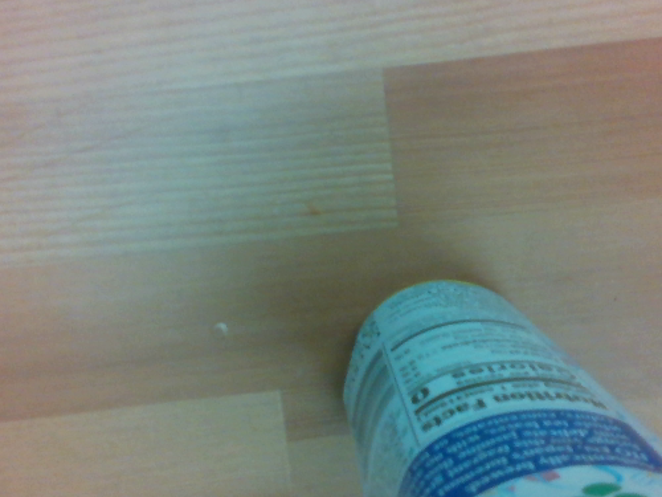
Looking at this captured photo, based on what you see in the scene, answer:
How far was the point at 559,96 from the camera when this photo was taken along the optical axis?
22.0 centimetres

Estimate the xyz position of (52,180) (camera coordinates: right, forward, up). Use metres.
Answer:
(-0.075, 0.219, 0.018)

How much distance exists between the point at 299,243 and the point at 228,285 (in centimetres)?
2.3

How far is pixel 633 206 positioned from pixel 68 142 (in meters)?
0.156

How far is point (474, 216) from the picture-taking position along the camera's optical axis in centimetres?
22.5

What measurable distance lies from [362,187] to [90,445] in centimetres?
10.7

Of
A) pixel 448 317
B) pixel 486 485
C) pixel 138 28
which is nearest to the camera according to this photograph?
pixel 486 485

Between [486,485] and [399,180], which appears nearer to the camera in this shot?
[486,485]

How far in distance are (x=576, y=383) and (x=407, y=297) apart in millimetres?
74

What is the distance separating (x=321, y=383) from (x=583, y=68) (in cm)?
11.4

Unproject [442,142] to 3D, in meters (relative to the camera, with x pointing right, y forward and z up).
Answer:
(0.031, 0.221, 0.029)

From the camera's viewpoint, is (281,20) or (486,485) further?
(281,20)

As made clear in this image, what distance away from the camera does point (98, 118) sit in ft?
0.710

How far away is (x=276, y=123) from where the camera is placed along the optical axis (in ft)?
0.716

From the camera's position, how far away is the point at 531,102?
0.220 metres

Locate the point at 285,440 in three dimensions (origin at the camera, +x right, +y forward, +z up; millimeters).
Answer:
(-13, 234, -56)

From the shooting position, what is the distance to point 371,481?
15.2 centimetres

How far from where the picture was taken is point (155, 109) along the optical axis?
0.217 meters

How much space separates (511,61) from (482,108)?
1.4 cm

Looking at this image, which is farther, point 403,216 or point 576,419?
point 403,216

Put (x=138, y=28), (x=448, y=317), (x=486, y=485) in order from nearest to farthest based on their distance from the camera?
(x=486, y=485)
(x=448, y=317)
(x=138, y=28)

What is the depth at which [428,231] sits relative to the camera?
0.225m

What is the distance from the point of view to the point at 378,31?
8.47 inches
